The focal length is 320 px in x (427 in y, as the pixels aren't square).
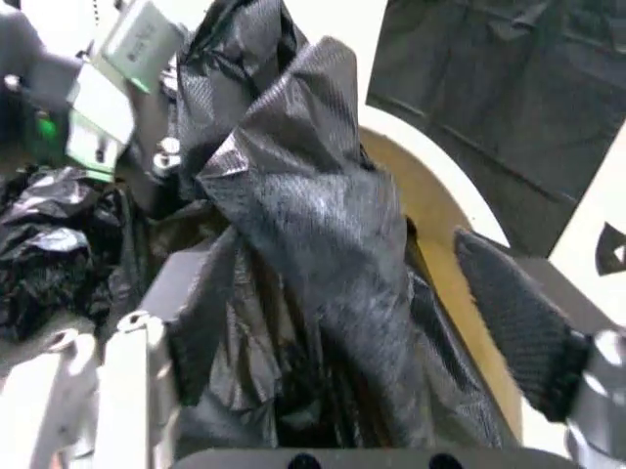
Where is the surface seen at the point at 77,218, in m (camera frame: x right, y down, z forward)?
(-0.556, -0.030, 0.753)

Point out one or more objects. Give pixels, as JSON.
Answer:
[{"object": "bag", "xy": [293, 194]}]

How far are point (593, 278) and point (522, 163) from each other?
0.144 meters

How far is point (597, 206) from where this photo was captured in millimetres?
392

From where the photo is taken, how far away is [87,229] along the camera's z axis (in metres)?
0.772

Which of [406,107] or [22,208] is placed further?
[22,208]

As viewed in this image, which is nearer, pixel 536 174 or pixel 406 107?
pixel 536 174

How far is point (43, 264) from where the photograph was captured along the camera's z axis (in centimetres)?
68.8

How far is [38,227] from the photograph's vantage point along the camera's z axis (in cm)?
70.3

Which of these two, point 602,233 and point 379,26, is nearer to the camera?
point 602,233

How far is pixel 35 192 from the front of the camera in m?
0.728

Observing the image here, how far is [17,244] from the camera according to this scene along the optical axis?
2.231 feet

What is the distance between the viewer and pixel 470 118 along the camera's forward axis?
0.440 meters

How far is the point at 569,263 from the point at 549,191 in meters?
0.085

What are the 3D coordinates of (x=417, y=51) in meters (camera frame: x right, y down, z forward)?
(0.157, -0.202, 0.464)

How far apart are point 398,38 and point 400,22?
0.016 metres

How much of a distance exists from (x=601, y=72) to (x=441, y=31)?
7.16 inches

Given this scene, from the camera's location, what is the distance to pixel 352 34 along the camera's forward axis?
56.1 cm
